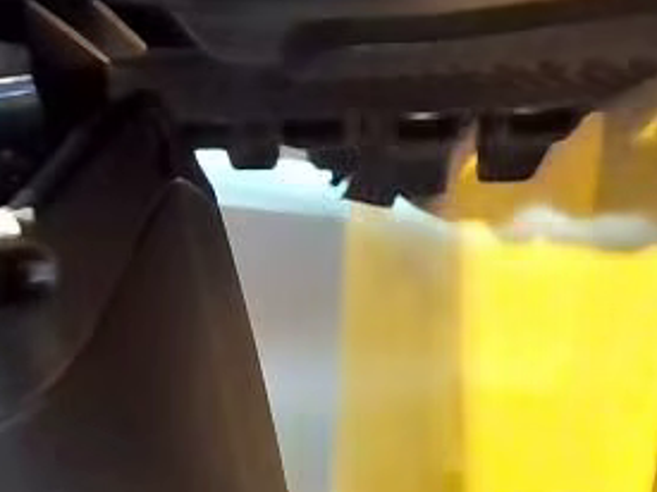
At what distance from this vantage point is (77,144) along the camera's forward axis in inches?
2.39

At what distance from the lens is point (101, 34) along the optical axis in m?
0.075

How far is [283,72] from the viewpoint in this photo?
3.13 inches

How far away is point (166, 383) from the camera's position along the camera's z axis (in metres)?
0.064

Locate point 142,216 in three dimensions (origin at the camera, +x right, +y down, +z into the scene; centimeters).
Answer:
(-1.7, -0.3, 6.5)

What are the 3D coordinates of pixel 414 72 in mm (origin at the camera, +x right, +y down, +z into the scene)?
(9, -19, 78)

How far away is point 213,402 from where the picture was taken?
0.071m

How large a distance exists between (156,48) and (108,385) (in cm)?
4.0

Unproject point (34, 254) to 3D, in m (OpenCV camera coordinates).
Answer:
(-0.021, 0.001, 0.051)

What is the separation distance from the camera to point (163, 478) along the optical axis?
0.062 m

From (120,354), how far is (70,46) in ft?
0.109

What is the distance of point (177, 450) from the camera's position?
0.064 m

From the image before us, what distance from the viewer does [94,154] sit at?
6.0cm

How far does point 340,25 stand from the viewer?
0.066 m
